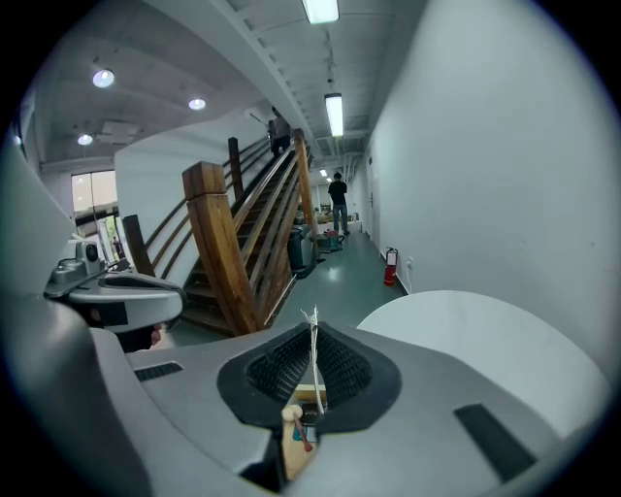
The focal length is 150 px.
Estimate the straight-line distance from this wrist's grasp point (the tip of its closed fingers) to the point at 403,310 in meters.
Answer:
0.344

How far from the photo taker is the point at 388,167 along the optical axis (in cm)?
169.2

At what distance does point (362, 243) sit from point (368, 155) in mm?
2073

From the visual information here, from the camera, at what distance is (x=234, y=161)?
102.73 inches

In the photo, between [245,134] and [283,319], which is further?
[245,134]

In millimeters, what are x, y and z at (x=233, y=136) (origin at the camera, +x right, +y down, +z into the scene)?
(-1814, -2566, 2560)

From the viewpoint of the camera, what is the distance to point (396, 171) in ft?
4.779

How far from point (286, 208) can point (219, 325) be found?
165.8 cm

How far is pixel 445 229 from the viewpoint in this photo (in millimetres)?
727

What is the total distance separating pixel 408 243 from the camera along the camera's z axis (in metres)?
1.332

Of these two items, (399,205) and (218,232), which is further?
(399,205)

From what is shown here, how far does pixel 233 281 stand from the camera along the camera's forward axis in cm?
72.3

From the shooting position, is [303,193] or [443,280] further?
[303,193]

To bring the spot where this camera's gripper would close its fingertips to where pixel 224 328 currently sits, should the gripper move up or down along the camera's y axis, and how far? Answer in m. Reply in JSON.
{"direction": "down", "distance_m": 0.645}

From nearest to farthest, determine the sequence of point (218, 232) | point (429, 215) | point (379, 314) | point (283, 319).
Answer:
point (379, 314) < point (218, 232) < point (429, 215) < point (283, 319)

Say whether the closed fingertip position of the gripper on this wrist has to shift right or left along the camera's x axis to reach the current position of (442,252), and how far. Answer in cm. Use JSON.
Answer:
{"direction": "right", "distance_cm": 83.2}

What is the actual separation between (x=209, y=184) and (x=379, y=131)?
2.353 meters

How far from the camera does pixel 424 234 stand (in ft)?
3.314

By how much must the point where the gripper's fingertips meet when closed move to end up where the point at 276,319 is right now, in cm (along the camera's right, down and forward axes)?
(-39.1, 66.3, 131.8)

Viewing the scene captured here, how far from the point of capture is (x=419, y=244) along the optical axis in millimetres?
1103

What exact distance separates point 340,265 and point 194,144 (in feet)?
10.695

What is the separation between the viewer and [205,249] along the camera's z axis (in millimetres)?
656

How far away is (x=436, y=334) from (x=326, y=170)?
16.617 feet

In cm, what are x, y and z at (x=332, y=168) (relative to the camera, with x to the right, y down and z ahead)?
(58.4, -269.4, 442.4)

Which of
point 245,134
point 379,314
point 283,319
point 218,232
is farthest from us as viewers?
point 245,134

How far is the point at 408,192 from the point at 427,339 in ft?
4.668

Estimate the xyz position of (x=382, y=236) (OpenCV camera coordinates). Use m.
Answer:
(1.186, -0.253, 2.418)
